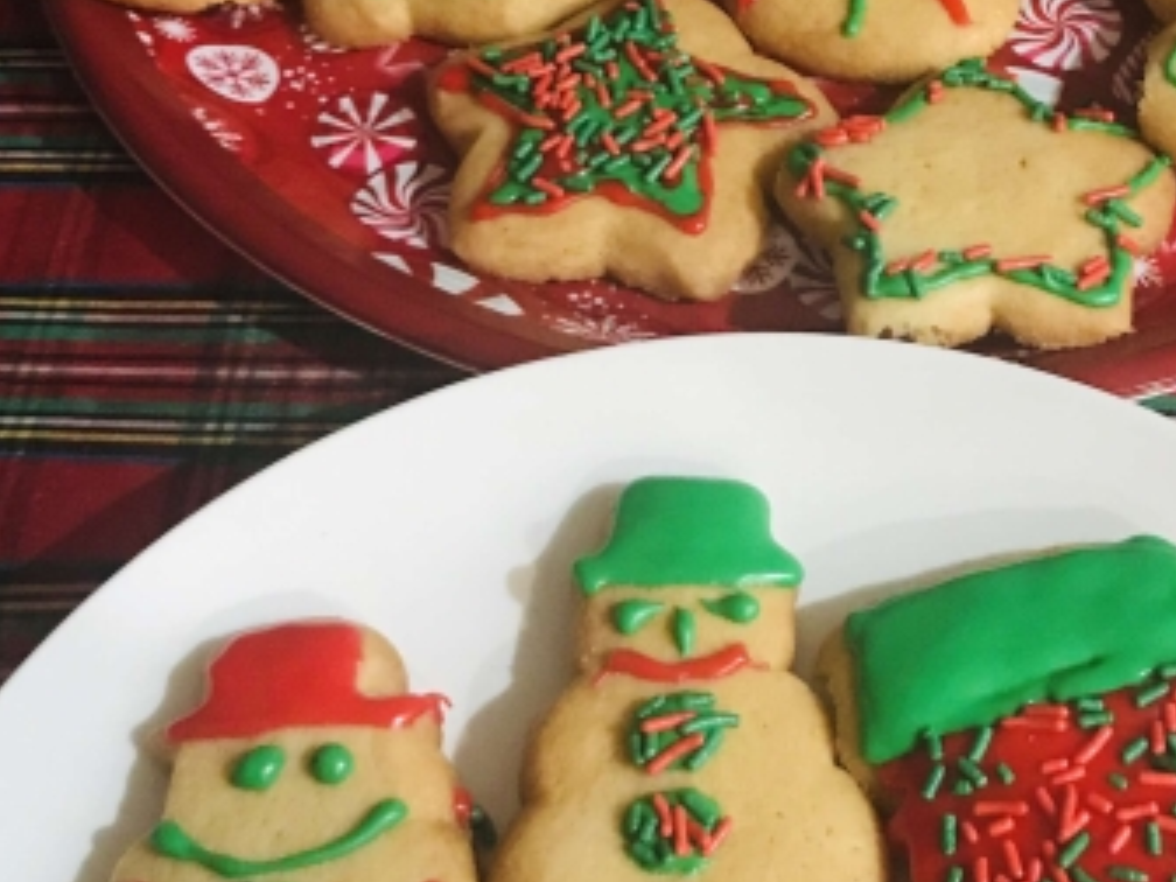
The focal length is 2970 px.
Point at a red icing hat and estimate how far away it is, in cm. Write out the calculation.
Position in the image: (295, 684)
Edges: (169, 729), (442, 698)
Size in pixels = √((442 - 169)² + (729 - 698)²) = 275 px
Real size ≈ 3.8 cm
Depth = focal length · real size / size in pixels = 2970 · 3.8 / 275 = 41.0 cm
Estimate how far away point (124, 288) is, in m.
0.498
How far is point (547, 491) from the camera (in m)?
0.437
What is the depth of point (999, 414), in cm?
43.4
